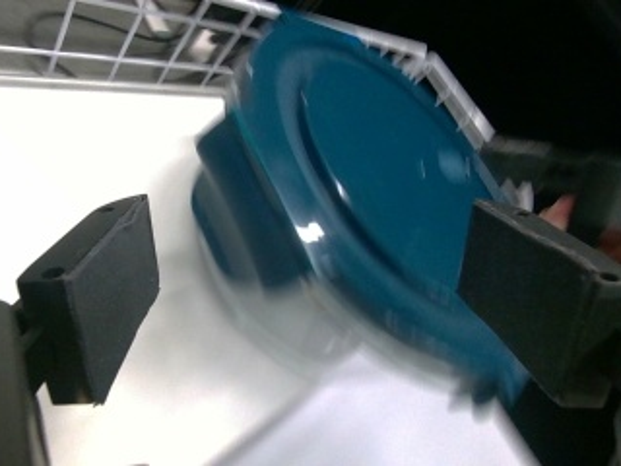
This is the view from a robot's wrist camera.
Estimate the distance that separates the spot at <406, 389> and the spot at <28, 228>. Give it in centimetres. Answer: Roughly 43 centimeters in a straight line.
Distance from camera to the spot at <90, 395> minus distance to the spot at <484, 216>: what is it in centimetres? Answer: Close to -3 centimeters.
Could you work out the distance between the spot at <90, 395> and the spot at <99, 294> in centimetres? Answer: Straight line: 2 centimeters.
